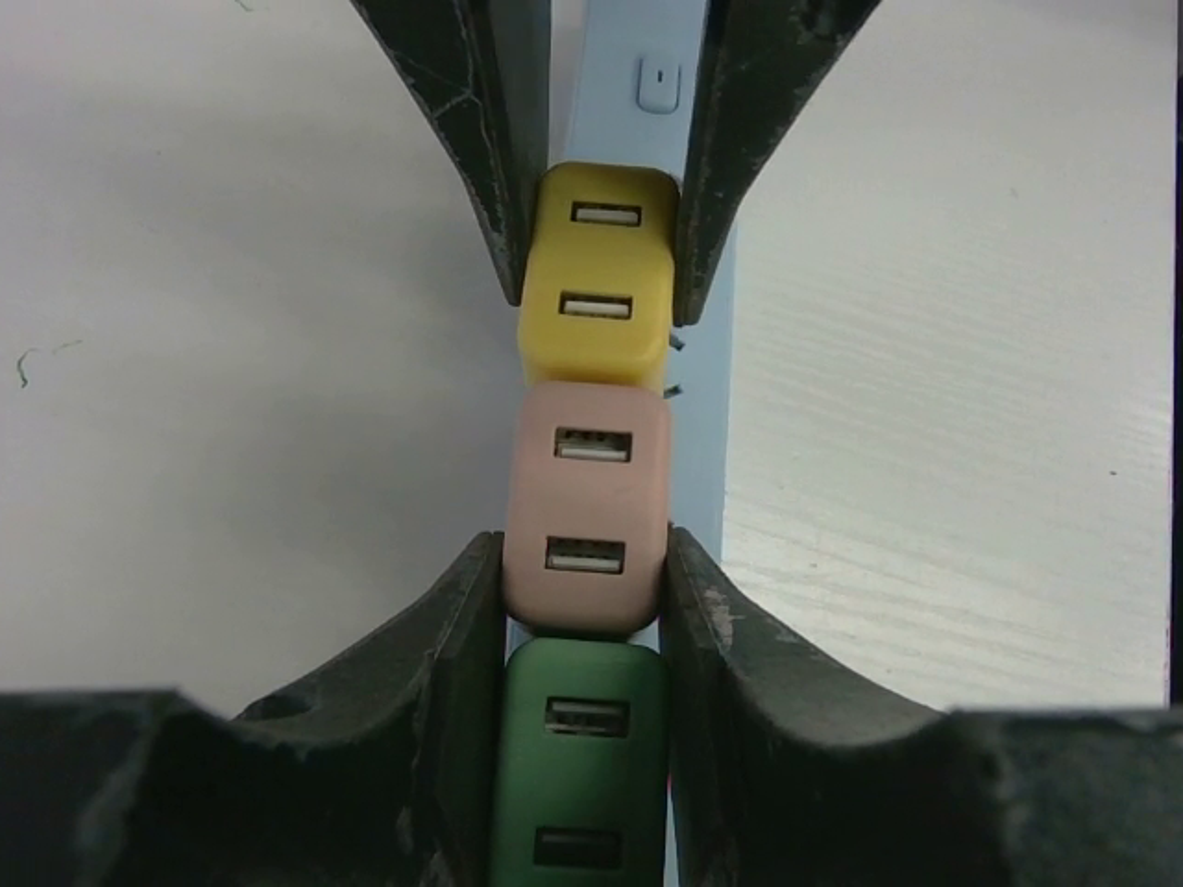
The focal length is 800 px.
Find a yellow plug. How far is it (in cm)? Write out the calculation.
Pixel: (601, 257)
Edges: (590, 382), (605, 166)
Size in pixels = √((605 - 590)² + (382 - 166)²) = 217 px
Real size ≈ 3.9 cm
Distance from the camera = focal length × real size / size in pixels = 800 × 3.9 / 217 = 14.4 cm
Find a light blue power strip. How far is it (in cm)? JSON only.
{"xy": [629, 130], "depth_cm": 19.7}
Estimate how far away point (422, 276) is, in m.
0.223
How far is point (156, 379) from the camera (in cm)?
20.8
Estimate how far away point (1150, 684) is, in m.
0.199
